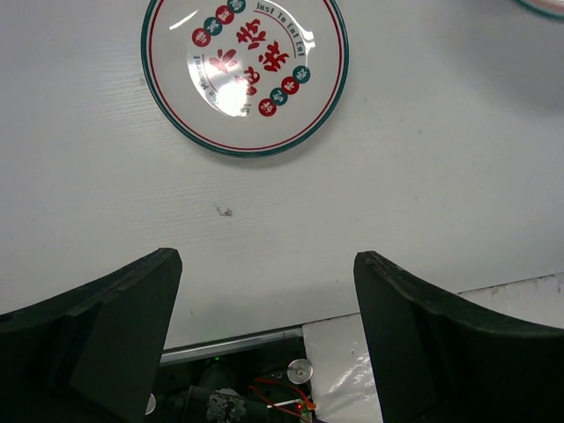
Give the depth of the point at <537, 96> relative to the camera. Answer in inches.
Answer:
15.5 inches
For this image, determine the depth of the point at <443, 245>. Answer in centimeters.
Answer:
39.9 centimeters
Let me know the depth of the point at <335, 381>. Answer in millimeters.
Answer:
400 millimeters
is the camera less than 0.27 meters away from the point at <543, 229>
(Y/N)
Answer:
N
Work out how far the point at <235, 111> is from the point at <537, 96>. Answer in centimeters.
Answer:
34.7 centimeters
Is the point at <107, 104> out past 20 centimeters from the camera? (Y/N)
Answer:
Y
